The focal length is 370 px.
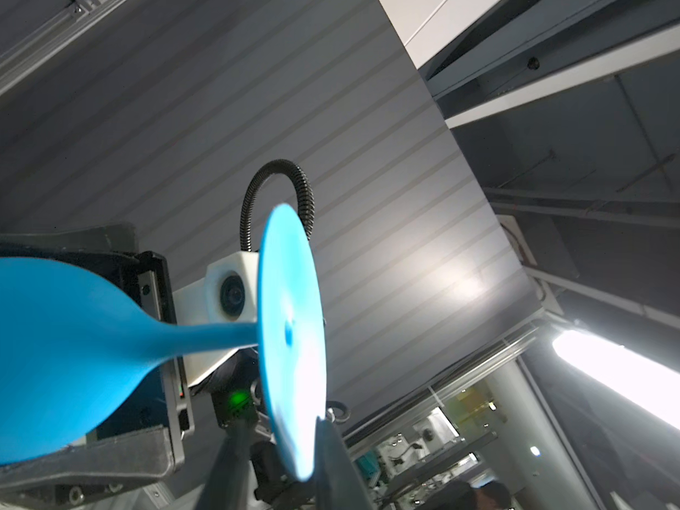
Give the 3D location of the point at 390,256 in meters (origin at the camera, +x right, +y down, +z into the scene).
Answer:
(0.100, 0.002, 0.822)

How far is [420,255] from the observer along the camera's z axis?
0.833 meters

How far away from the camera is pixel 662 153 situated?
109.05 inches

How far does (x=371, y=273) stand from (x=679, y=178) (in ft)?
9.590

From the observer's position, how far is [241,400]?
1.013 ft

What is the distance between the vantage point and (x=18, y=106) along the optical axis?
2.101 feet

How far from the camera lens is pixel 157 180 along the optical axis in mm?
711

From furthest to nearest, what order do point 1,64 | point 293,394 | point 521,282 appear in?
point 521,282 > point 1,64 > point 293,394

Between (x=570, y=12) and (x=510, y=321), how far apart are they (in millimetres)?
2307

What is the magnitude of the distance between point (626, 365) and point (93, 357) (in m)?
0.818

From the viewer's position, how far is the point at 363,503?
70 mm

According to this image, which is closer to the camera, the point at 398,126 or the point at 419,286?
the point at 398,126

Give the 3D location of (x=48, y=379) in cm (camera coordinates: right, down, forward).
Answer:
(-8.9, 3.6, 10.2)

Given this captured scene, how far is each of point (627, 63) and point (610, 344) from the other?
1.555 m

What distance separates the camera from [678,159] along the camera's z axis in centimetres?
271.0

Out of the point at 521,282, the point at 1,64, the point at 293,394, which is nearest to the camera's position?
the point at 293,394

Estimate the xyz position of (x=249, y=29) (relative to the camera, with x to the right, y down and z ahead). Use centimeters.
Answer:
(-18.4, -42.4, 70.0)

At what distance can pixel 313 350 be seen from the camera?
12.6 centimetres

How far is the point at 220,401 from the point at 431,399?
0.656 m

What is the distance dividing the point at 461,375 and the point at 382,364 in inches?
6.65

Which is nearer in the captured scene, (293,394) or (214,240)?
(293,394)

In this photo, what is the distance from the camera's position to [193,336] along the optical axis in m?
0.113

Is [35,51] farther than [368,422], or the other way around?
[368,422]
